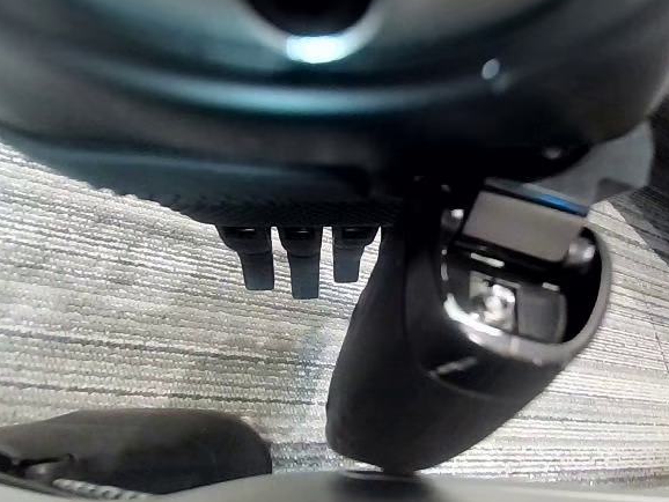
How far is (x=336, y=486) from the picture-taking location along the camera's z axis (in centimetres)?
12.5

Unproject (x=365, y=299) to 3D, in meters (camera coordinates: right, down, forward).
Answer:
(0.008, 0.013, 0.094)

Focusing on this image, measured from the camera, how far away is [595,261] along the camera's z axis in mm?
62

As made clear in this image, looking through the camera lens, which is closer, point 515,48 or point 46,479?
point 515,48

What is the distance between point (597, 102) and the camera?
5.1cm

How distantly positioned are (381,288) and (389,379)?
0.071ft

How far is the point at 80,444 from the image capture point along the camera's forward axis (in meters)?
0.15

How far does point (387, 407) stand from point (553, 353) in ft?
0.15

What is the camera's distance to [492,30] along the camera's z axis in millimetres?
43

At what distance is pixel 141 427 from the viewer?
17.0 centimetres

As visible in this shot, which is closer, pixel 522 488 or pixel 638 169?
pixel 638 169

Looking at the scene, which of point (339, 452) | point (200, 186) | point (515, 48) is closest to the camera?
point (515, 48)

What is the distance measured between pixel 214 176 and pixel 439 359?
0.05 m

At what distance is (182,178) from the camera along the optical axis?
0.06 meters

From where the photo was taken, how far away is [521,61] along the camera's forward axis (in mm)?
45

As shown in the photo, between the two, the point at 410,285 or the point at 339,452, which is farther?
the point at 339,452

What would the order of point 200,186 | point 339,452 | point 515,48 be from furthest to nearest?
point 339,452 > point 200,186 > point 515,48

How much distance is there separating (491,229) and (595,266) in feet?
0.07

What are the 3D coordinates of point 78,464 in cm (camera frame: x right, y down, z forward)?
(-10.3, 8.6, 14.2)

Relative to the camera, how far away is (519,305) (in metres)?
0.06

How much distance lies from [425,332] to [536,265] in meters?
0.02

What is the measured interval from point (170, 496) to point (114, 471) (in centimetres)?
3.5

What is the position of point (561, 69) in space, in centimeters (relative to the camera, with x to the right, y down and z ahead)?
(2.9, -2.3, 4.6)
